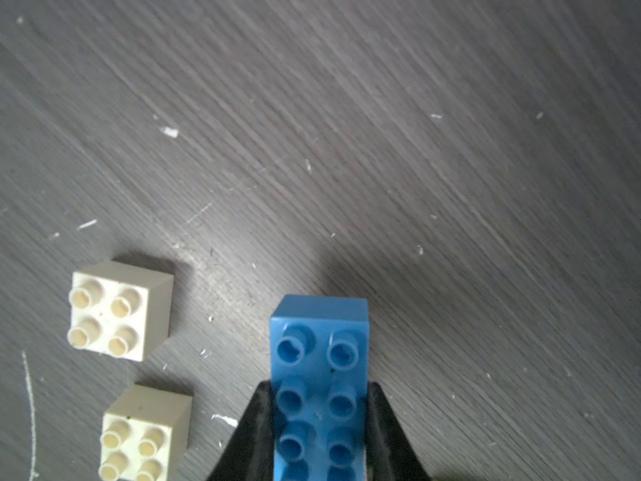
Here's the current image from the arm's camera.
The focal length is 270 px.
From the camera, how far is the surface at 321,332?
Answer:
Around 76 mm
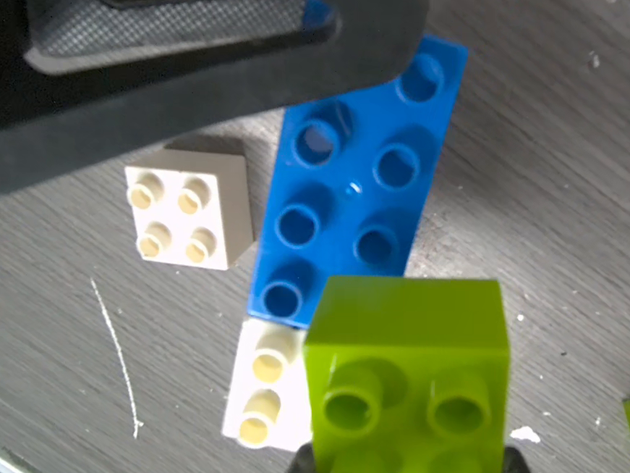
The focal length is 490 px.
From the camera, how far is the surface at 628,51?
Answer:
Around 113 mm
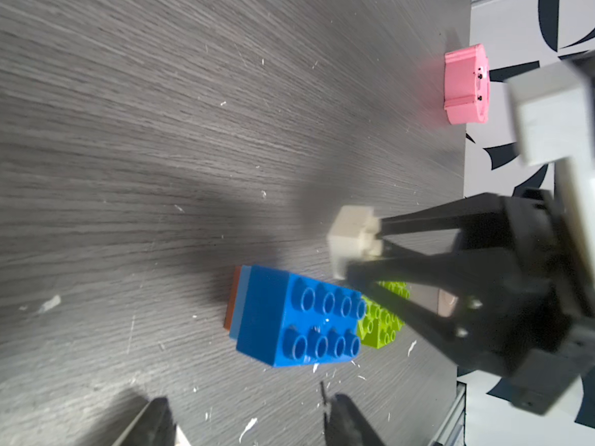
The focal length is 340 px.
From the camera, how far is the surface at 184,403?
Answer:
Around 153 mm
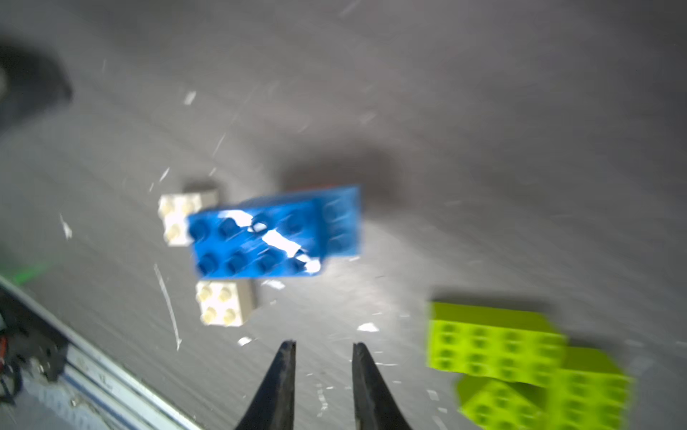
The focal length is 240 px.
From the camera, how far is the surface at 493,290?
Answer:
Around 146 mm
